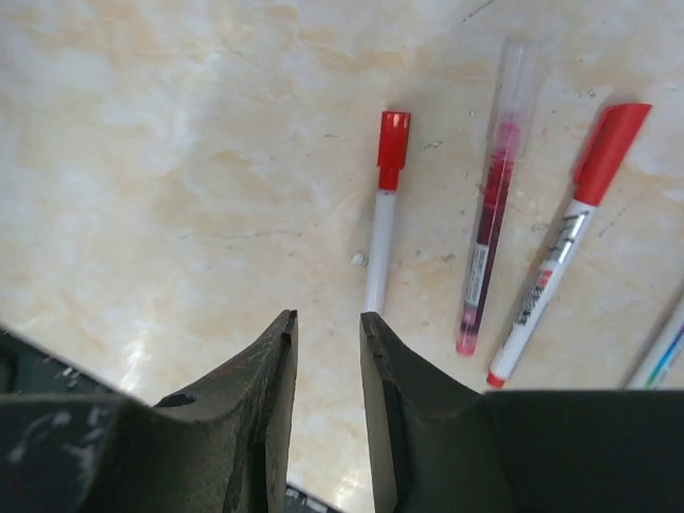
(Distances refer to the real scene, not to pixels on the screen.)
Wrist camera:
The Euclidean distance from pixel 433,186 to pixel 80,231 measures 20cm.
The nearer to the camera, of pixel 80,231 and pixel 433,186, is pixel 433,186.
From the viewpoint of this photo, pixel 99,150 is 22cm away.
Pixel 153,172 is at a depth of 22cm.
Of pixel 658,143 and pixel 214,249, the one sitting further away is pixel 214,249.
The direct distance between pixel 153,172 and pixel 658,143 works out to 23cm.
